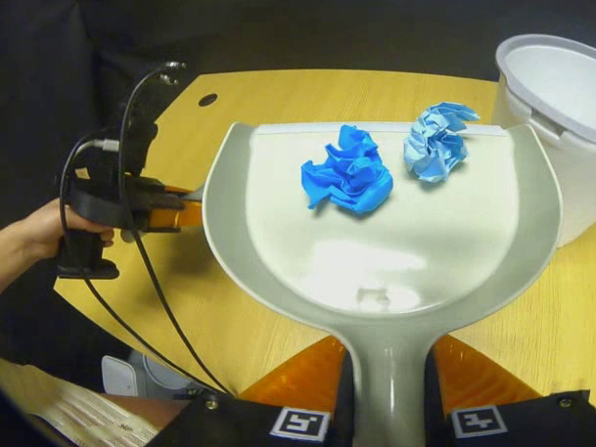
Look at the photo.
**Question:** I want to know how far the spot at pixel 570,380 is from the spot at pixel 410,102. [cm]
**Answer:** 58.5 centimetres

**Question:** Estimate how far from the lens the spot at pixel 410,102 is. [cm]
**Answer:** 51.6 centimetres

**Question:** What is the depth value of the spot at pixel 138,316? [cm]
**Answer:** 42.3 centimetres

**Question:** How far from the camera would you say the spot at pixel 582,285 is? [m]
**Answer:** 0.283 metres

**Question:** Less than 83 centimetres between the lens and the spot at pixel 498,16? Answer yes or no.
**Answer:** Yes

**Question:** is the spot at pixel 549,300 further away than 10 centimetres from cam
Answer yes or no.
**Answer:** Yes

